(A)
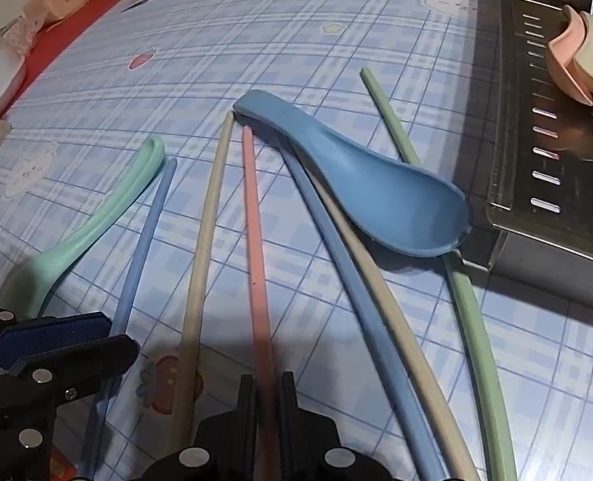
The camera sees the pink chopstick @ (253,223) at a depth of 6.4 inches.
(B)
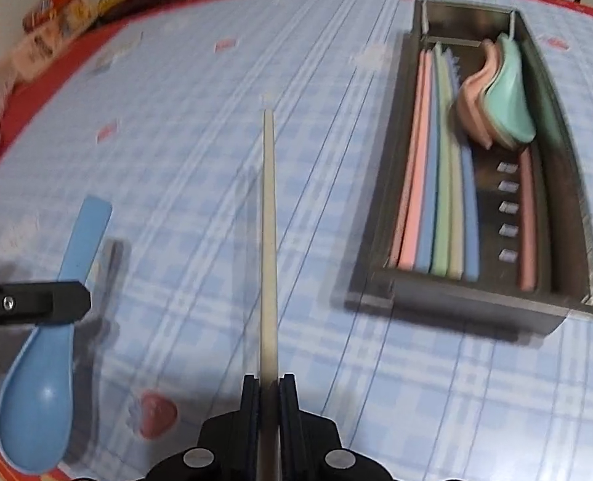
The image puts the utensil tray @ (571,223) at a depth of 5.6 inches.
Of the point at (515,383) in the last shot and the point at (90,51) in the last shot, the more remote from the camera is the point at (90,51) in the last shot.
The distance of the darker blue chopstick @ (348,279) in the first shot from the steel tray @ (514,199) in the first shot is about 2.7 inches.
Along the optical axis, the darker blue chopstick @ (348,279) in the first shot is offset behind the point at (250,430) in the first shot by 2.1 inches.
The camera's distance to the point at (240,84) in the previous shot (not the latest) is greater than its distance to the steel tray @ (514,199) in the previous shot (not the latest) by 5.1 inches.
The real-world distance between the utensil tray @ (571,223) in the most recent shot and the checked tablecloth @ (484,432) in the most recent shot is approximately 4.0 inches.
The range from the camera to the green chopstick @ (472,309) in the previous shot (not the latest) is 4.7 inches.
